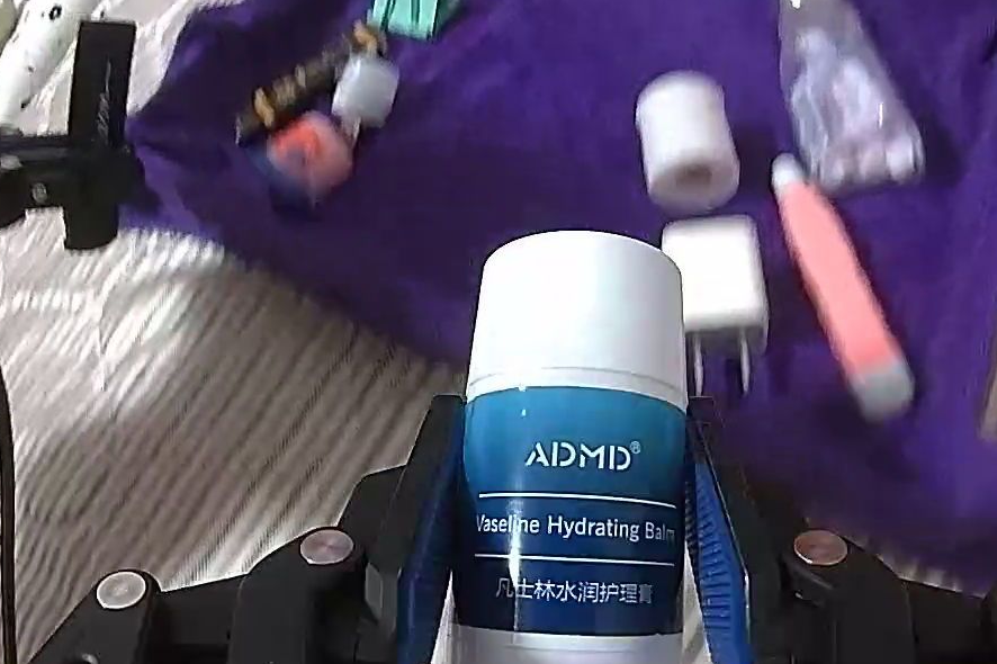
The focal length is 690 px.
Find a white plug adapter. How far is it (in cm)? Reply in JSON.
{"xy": [718, 279], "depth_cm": 18.0}
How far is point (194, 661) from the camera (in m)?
0.061
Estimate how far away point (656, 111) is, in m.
0.215
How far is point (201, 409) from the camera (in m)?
0.222
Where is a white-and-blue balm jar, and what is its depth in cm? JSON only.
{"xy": [574, 465], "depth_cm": 9.1}
